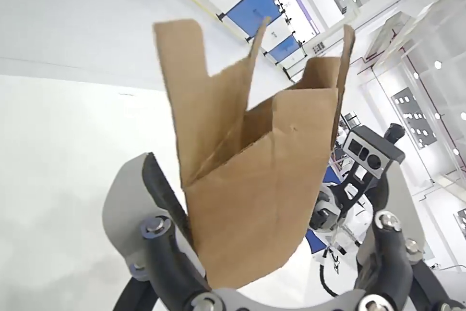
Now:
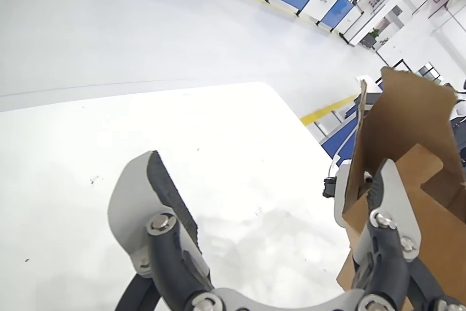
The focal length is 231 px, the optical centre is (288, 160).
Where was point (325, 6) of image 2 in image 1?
[275, 40]
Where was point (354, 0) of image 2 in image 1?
[300, 43]
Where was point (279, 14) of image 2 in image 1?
[229, 35]
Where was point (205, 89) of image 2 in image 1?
[155, 94]
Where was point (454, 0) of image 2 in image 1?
[379, 64]
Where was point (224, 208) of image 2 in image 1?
hidden
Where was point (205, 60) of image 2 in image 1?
[143, 59]
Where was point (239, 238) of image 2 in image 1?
hidden
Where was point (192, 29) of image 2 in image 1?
[134, 22]
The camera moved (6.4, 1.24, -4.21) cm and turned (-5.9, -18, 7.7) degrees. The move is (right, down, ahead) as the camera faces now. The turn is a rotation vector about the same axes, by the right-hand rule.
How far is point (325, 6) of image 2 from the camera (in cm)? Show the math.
Match in image 1: (275, 40)
Lens distortion: small
Without the rotation = (275, 40) rotated by (5.9, 18, -7.7) degrees = (331, 3)
Disparity in x = 331 - 325 = 6 px, too small to triangulate
Depth ~ 519.3 cm
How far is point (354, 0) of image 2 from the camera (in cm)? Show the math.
Match in image 1: (300, 43)
Lens distortion: small
Without the rotation = (300, 43) rotated by (5.9, 18, -7.7) degrees = (359, -3)
Disparity in x = 359 - 354 = 5 px, too small to triangulate
Depth ~ 548.6 cm
